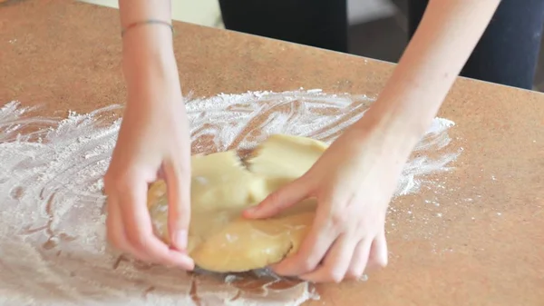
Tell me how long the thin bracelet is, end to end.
57 mm
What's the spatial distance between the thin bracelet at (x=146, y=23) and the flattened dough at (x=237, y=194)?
224 mm
